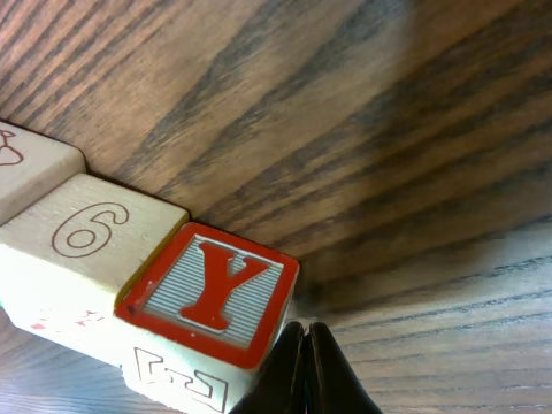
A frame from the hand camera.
Can you tell me the distance from the gripper's fingers to the pale block located at (x=66, y=257)? Tell me briefly. Around 57 millimetres, I'd say.
